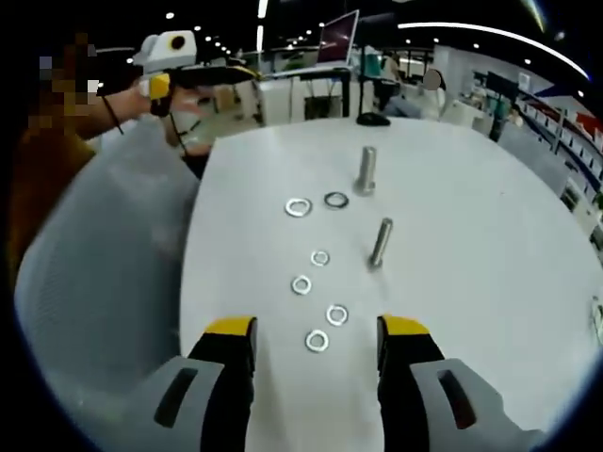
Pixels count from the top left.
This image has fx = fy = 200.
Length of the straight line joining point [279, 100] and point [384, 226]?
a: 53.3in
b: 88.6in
b: 88.6in
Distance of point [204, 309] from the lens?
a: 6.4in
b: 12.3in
a: 6.4in
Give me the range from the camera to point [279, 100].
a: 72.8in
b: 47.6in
a: 72.8in
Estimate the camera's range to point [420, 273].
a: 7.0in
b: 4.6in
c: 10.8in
a: 7.0in
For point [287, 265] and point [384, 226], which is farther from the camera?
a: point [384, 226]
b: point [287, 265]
b: point [287, 265]
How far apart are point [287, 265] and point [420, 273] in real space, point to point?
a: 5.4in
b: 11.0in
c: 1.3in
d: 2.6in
a: 5.4in
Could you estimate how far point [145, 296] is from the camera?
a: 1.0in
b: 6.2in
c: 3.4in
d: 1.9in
b: 6.2in
